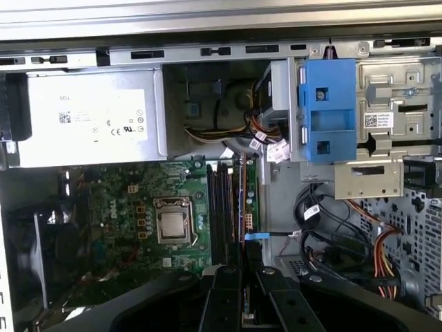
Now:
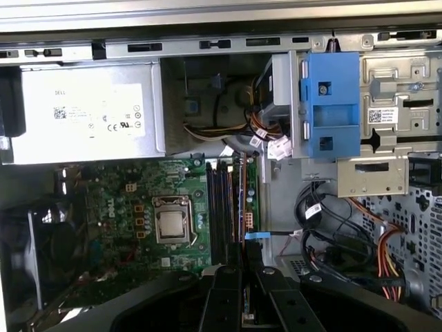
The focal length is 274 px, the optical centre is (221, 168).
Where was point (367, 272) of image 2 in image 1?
[365, 272]
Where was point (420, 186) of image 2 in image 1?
[416, 188]
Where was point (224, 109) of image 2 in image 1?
[224, 112]
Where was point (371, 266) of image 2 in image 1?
[368, 266]
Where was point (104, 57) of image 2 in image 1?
[108, 64]
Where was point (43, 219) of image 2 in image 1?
[48, 220]
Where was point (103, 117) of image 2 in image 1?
[106, 121]
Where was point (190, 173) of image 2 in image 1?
[191, 175]
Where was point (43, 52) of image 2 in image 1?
[49, 59]
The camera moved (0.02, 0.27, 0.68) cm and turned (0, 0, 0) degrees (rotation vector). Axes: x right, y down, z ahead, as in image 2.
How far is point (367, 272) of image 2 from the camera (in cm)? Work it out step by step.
Match in image 1: (365, 272)
Lens distortion: small
Without the rotation = (365, 272) rotated by (0, 0, 0) degrees = (365, 272)
Disparity in x = 365 − 367 = -2 px, too small to triangulate
Depth by eye ≈ 32.7 cm
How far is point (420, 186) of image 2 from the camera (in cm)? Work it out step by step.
Match in image 1: (416, 188)
Lens distortion: small
Without the rotation = (416, 188) rotated by (0, 0, 0) degrees = (416, 188)
Disparity in x = 416 − 420 = -4 px, too small to triangulate
Depth by eye ≈ 25.7 cm
